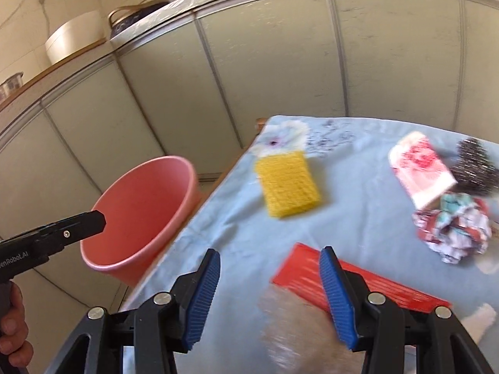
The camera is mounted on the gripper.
gripper aperture needed for the yellow sponge near <288, 187>? Report lengths in metres. Answer in JSON.
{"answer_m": 0.053}
How far from the camera would you say the red carton is? Report lengths in metres. Answer in JSON.
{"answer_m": 0.170}
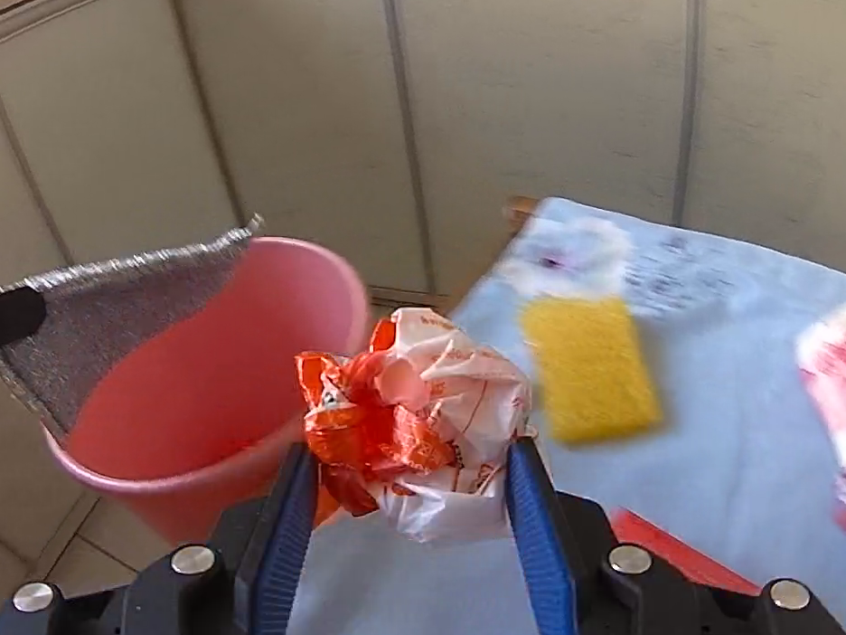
gripper aperture needed for the orange-and-white wrapper? Report lengths in metres. Answer in JSON.
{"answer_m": 0.049}
How far from the camera would you say the orange-and-white wrapper is? Report lengths in metres. Answer in JSON.
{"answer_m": 0.117}
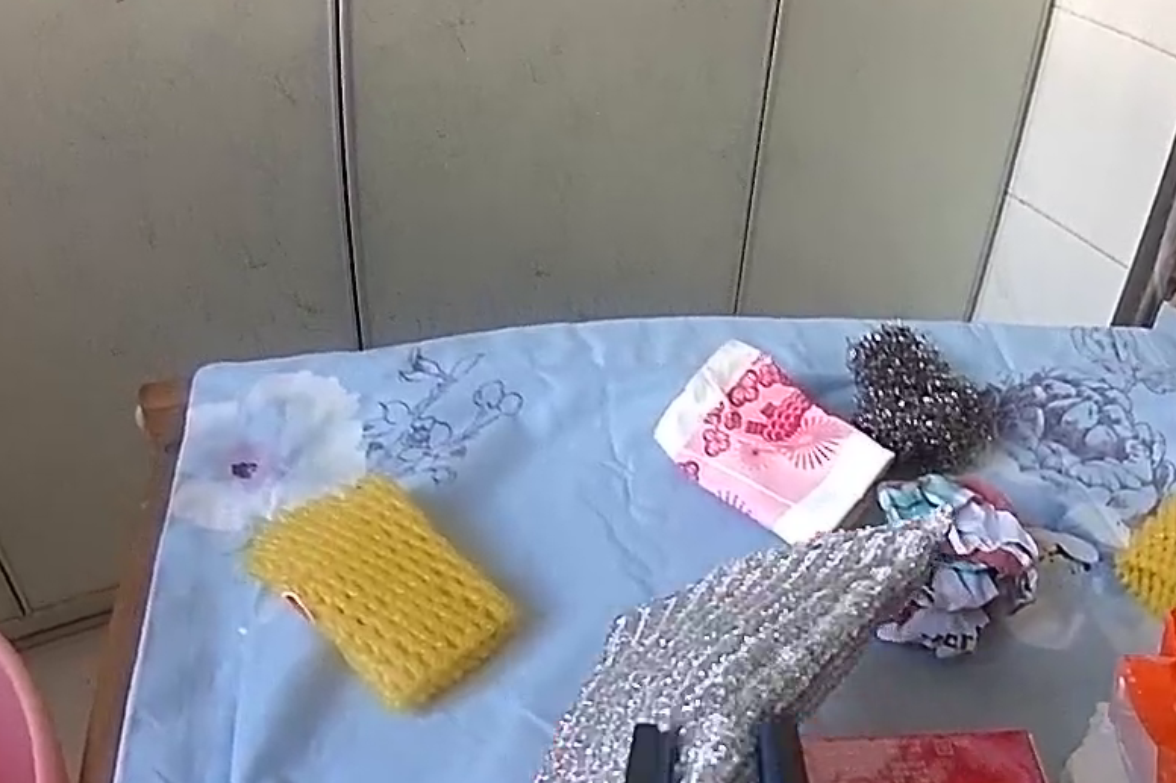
gripper aperture needed for the pink-and-white packet? Report lengths in metres. Answer in JSON.
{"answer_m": 0.052}
How far from the camera would you say the pink-and-white packet is? Report lengths in metres. Answer in JSON.
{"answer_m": 0.349}
